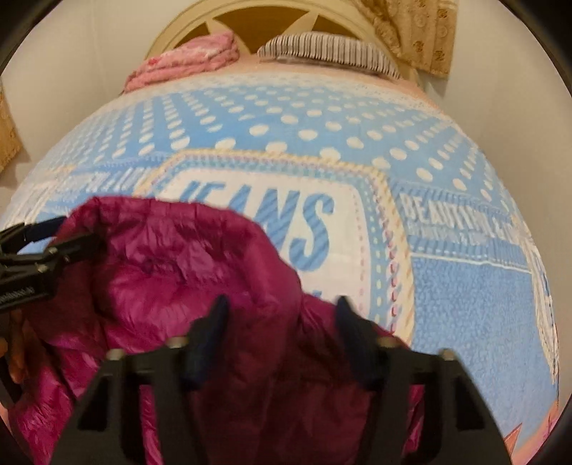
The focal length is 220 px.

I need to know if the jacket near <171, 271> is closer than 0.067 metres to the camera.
no

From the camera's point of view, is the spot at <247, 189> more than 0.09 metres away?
yes

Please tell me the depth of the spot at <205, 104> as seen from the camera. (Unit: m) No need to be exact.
0.40 metres

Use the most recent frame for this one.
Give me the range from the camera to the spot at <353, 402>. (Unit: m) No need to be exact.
0.09 metres

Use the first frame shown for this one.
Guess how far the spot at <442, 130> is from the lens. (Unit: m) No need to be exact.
0.38 metres

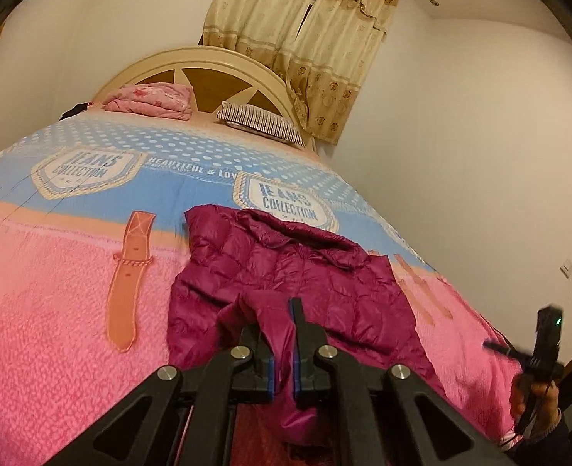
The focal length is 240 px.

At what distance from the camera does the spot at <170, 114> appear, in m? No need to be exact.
1.12 metres

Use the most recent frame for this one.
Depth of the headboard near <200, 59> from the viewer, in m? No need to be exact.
1.32 metres

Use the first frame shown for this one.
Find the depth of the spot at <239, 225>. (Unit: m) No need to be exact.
0.12 metres

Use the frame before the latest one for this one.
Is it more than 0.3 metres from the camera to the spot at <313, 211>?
no

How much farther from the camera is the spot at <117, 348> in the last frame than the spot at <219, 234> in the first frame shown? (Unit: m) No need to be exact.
0.04 metres

